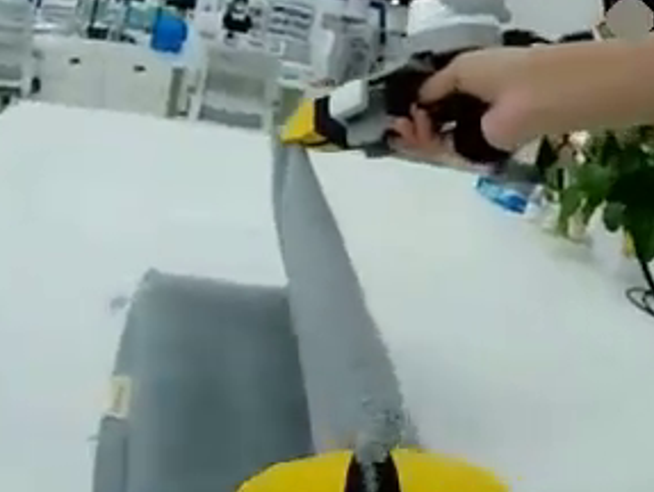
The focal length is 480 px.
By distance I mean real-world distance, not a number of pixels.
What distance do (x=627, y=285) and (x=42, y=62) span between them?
9.615ft

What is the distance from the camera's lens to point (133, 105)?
2533 millimetres

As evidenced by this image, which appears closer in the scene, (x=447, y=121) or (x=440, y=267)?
(x=447, y=121)

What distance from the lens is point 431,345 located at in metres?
0.449

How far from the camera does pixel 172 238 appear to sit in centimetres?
53.1

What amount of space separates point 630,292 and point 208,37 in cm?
304.9

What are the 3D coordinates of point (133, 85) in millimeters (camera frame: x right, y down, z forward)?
(-1127, -893, 2494)

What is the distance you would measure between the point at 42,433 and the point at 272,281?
29.2 centimetres

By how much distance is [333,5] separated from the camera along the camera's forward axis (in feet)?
18.763

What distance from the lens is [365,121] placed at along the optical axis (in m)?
0.329

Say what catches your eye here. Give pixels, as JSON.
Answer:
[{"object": "grey towel", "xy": [329, 306]}]

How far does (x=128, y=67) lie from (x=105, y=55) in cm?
16.1

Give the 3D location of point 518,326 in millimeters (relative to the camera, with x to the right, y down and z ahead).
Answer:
(221, 96, 526)

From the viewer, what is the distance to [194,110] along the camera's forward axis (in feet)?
8.881

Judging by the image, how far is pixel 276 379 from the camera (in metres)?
0.353

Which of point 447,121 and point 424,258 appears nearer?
point 447,121

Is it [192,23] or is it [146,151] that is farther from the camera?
[192,23]

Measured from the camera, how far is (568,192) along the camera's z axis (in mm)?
848
